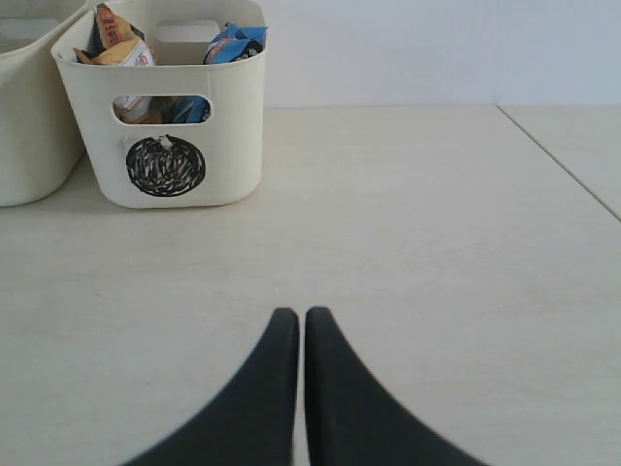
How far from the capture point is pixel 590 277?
40.5 centimetres

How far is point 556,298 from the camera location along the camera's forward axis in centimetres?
38.3

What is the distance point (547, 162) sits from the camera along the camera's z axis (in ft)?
1.865

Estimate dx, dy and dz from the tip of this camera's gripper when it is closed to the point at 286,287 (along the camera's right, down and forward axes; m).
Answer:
(-0.017, 0.028, 0.263)

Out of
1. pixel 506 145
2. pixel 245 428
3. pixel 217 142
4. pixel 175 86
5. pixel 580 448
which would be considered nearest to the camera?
pixel 245 428

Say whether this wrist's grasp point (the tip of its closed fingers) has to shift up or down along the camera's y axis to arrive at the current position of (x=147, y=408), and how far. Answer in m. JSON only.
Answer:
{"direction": "down", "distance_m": 0.088}

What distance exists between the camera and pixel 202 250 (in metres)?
0.418

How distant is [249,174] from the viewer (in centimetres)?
47.3

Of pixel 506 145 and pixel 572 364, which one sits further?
pixel 506 145

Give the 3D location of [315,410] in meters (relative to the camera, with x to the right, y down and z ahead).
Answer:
(0.001, 0.033, 0.081)

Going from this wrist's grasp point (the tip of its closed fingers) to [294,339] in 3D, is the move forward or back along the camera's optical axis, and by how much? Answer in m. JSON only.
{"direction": "back", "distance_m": 0.021}

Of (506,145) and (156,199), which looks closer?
(156,199)

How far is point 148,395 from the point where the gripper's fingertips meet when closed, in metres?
0.224

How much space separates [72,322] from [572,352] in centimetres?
35.7

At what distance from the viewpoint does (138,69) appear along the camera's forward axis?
370 mm

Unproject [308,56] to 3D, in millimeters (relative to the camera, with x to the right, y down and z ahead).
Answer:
(-1, -208, 641)

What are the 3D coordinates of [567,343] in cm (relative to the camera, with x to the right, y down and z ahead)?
(18.5, 9.4, 34.7)

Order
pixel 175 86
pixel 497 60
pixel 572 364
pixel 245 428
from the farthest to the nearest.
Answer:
pixel 497 60 → pixel 175 86 → pixel 572 364 → pixel 245 428

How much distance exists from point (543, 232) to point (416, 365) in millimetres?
214

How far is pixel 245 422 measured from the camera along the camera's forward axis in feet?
0.226

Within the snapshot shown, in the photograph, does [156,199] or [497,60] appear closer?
[156,199]

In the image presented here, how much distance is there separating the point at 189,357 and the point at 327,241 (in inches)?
6.38

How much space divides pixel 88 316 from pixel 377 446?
0.339 metres

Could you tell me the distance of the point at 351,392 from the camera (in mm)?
79

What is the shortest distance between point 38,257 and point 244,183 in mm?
187

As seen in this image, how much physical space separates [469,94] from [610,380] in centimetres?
46.6

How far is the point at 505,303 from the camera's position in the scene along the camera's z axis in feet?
1.238
